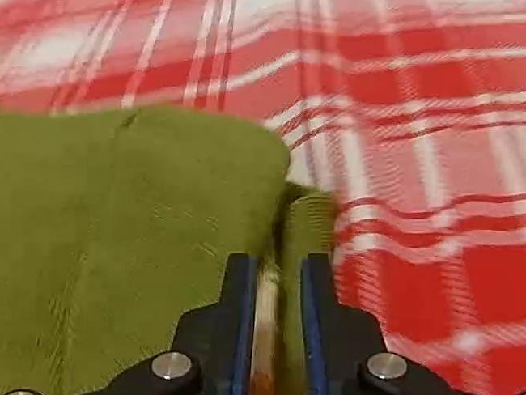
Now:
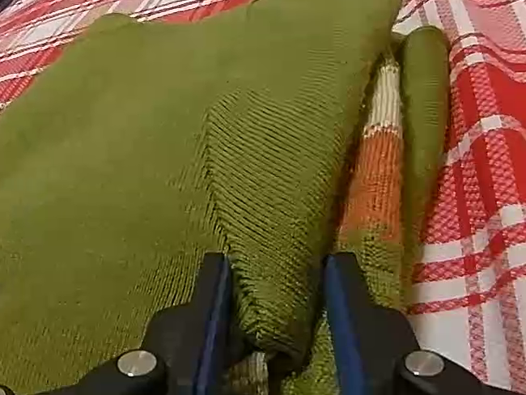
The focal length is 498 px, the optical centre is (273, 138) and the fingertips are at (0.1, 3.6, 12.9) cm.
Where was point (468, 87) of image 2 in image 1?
[352, 286]
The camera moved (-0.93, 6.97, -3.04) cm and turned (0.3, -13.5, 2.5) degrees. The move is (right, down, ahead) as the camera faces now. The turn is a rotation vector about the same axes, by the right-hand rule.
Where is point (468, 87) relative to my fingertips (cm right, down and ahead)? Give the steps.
Match in image 1: (352, 286)
Lens distortion: large, but it has little effect on this depth
Corrected for the turn = (352, 286) rotated by (-0.3, 13.5, -2.5) degrees = (487, 293)
Parallax in y = 293 - 87 = 206 px
Pixels from centre = 293 - 138 = 155 px
Depth = (focal length * move down - pixels from centre * move ahead) / parallax = (498 * 6.97 - 155 * (-3.04)) / 206 = (3471.06 - (-471.2)) / 206 = 3942.26 / 206 = 19.1 cm
Right of the camera: about 7.9 cm
Down from the camera: about -2.1 cm
Offset = (right, down, depth) - fingertips = (7.9, -2.1, 19.1) - (0.1, 3.6, 12.9) = (7.8, -5.7, 6.2) cm
If I closed now, would that point be between the fingertips? no
